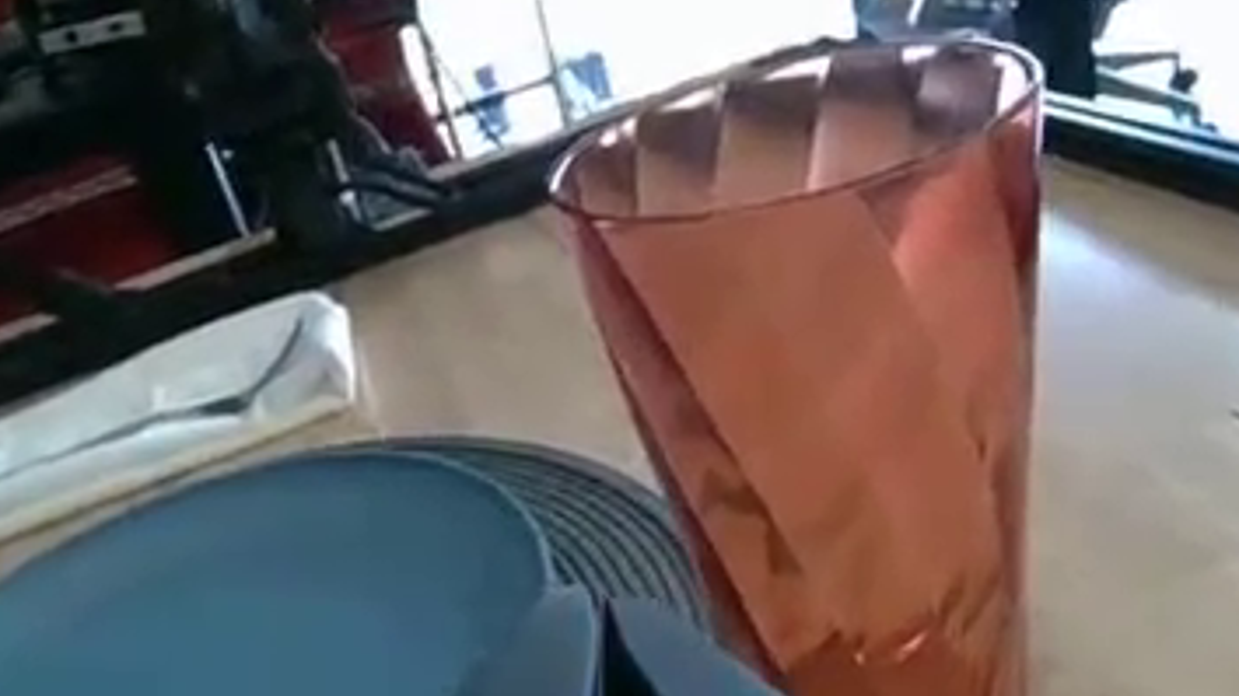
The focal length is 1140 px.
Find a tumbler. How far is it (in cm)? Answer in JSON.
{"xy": [799, 204], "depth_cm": 17.3}
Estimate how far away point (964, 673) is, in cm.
23.6
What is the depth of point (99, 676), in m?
0.397
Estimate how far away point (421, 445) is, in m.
0.480
